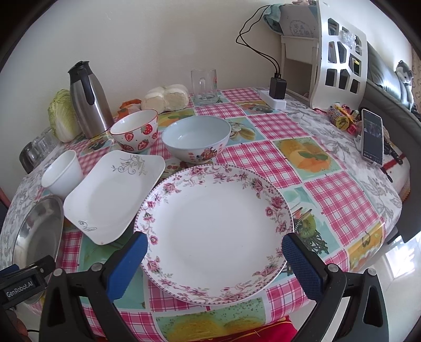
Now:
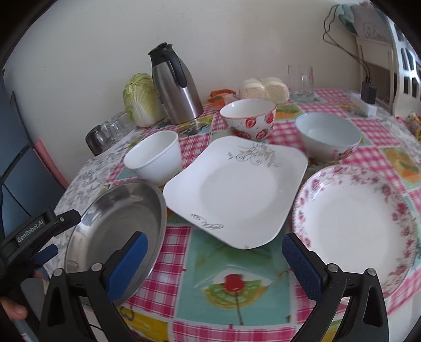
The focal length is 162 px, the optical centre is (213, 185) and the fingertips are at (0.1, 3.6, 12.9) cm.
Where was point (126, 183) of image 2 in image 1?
[44, 200]
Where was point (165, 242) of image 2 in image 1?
[68, 245]
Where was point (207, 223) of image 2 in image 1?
[86, 227]
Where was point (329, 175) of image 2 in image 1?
[186, 178]
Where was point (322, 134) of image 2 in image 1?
[189, 138]
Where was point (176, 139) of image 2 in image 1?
[75, 157]
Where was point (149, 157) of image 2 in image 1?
[55, 176]
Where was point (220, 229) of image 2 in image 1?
[93, 231]
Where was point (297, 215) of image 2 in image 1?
[142, 217]
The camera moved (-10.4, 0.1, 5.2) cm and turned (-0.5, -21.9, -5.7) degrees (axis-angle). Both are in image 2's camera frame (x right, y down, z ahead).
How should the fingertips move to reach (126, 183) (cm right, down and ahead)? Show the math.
Match in image 1: (44, 200)
Lens distortion: too large to triangulate
Depth ≈ 27.1 cm
Right of the camera ≈ -16.2 cm
Down from the camera ≈ -0.3 cm
Offset = (right, down, depth) - fingertips = (-16.2, -0.3, 27.1) - (0.1, 3.6, 12.9) = (-16.3, -3.9, 14.2) cm
Between the fingers? no
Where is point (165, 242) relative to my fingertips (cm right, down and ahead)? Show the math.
Match in image 1: (68, 245)
Lens distortion: too large to triangulate
Depth ≈ 20.1 cm
Right of the camera ≈ -6.4 cm
Down from the camera ≈ 7.6 cm
Offset = (right, down, depth) - fingertips = (-6.4, 7.6, 20.1) - (0.1, 3.6, 12.9) = (-6.5, 4.0, 7.2) cm
Between the fingers? no
